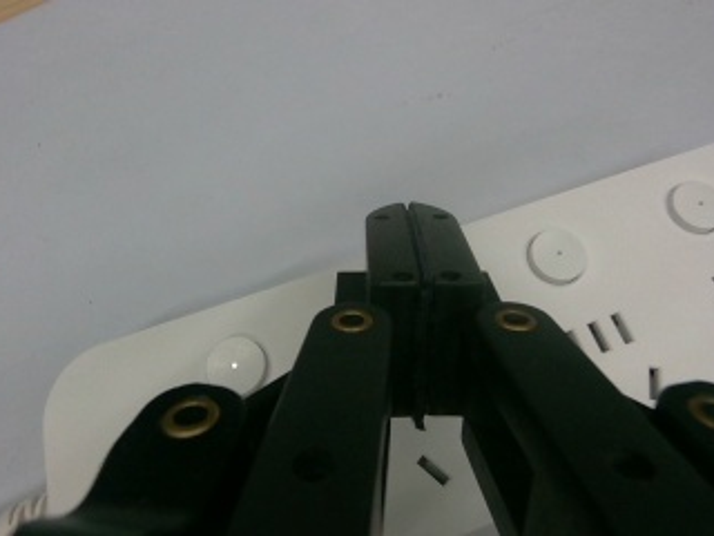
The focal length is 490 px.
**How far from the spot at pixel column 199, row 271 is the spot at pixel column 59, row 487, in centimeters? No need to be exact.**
7

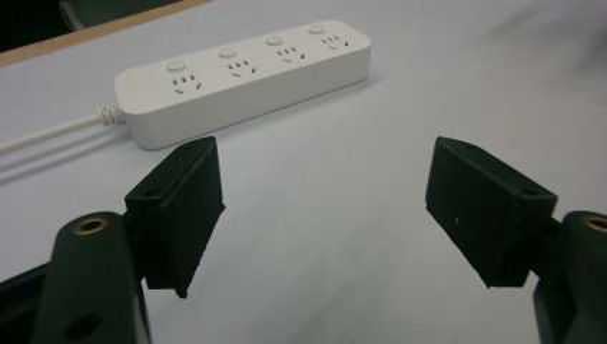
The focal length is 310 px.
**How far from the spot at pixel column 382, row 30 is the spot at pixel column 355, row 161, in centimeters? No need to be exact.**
22

